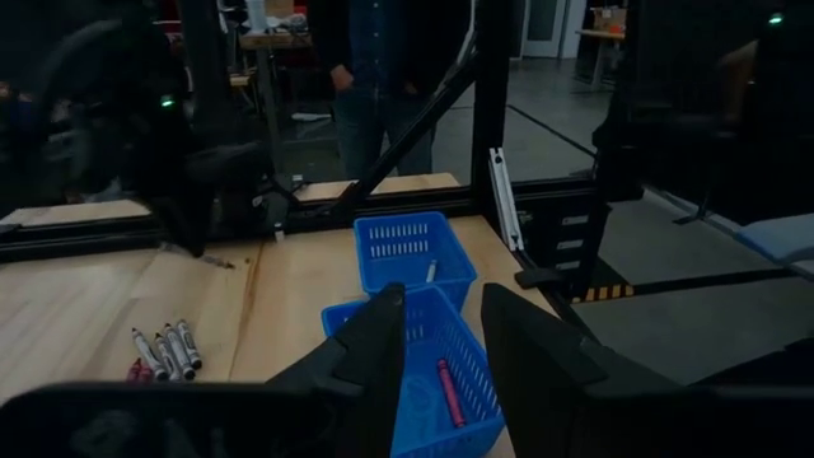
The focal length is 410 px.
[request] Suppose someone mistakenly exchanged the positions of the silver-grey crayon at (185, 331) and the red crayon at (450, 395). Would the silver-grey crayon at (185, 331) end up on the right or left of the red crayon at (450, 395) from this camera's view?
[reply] right
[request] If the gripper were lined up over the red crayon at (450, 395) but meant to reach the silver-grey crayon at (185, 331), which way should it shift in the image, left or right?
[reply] left
